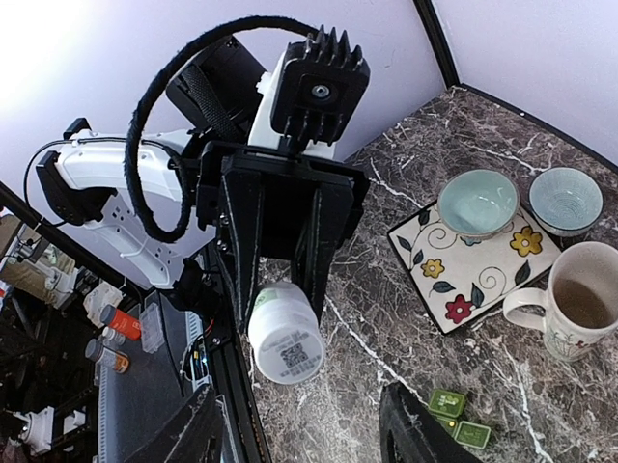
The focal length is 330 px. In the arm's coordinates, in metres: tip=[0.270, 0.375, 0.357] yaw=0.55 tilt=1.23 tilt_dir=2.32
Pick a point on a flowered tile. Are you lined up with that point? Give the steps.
Flowered tile: at (462, 275)
Where the gripper would land if lowered vertically: (441, 444)
Gap right in the picture ≈ 0.076 m
Gap up in the picture ≈ 0.219 m
Picture right, in the arm's axes = (cos(yaw), sin(yaw)) = (cos(0.55), sin(0.55)) = (0.853, 0.523)
Picture up, in the arm's axes = (-sin(yaw), cos(yaw)) = (-0.523, 0.853)
Move = gap right × picture right + gap up × picture up = 0.076 × (0.853, 0.523) + 0.219 × (-0.523, 0.853) = (-0.050, 0.227) m
Target = tip + move = (0.270, 0.375) + (-0.050, 0.227) = (0.220, 0.602) m
Distance to move = √((-0.050)² + 0.227²) = 0.232 m
Lined up (within 0.02 m)? 0.232 ≥ 0.02, so no
